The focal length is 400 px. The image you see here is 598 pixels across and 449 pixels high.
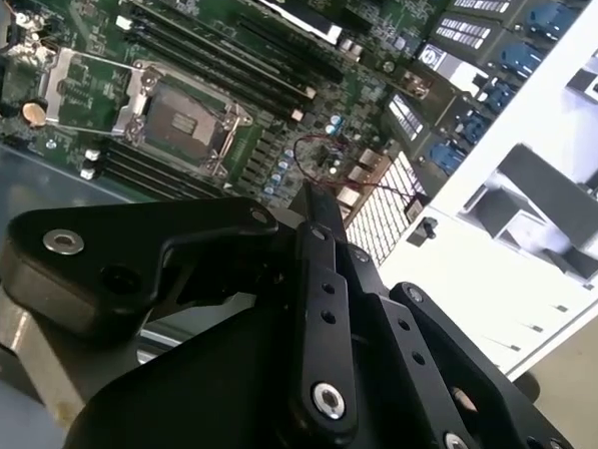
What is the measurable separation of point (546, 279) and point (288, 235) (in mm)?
449

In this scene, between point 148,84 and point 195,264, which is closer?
point 195,264

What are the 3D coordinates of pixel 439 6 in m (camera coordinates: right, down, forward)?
(0.104, -0.161, 0.288)

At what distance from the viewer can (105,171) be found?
1.179 ft

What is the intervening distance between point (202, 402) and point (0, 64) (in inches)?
15.38

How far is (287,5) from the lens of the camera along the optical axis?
22.9 cm

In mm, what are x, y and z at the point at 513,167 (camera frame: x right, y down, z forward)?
(198, -52, 361)

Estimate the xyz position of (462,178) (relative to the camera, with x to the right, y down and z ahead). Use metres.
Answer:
(0.083, -0.023, 0.199)

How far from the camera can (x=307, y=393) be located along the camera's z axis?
61 millimetres

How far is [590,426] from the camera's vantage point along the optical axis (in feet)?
6.64

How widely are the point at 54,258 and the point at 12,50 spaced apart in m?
0.34

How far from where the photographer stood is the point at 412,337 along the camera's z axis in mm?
88

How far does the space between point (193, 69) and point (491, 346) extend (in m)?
0.48

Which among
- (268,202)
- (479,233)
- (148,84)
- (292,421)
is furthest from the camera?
(479,233)

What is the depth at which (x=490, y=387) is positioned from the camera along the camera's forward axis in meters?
0.09

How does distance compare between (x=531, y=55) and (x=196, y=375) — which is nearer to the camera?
(x=196, y=375)

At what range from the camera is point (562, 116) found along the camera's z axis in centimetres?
34.8

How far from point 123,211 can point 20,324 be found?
1.11 inches

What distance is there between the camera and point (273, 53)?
0.31 metres

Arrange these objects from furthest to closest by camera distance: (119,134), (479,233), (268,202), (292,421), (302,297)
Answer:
(479,233) → (268,202) → (119,134) → (302,297) → (292,421)

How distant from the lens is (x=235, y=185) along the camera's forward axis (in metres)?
0.37

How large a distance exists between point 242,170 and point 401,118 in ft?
0.49

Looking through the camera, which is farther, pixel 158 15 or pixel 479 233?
pixel 479 233
